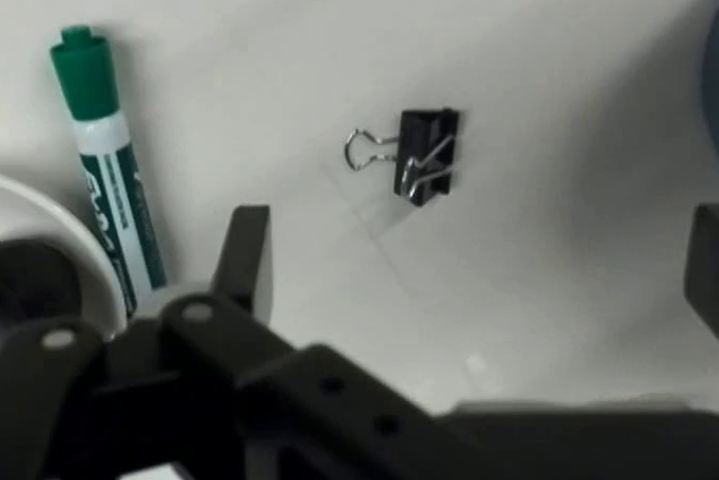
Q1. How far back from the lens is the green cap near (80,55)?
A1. about 24 cm

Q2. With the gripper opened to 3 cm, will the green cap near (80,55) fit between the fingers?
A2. yes

